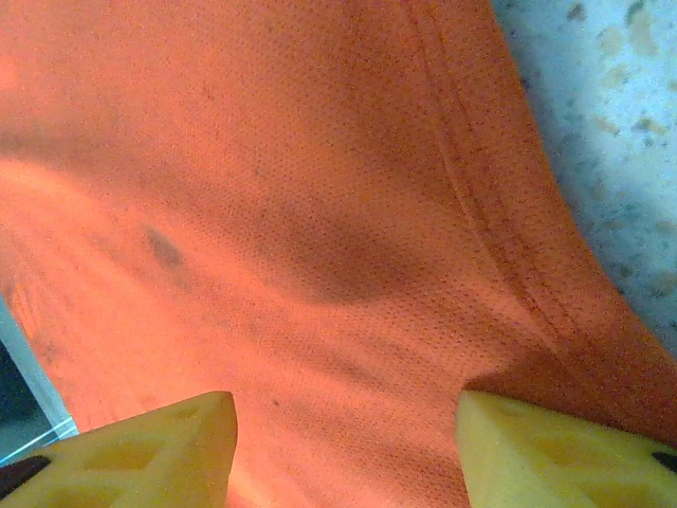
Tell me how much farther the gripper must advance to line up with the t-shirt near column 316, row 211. The t-shirt near column 316, row 211 is 0.9 in ahead.
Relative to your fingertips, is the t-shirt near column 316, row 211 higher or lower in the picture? In the picture, the t-shirt near column 316, row 211 appears higher than the fingertips.
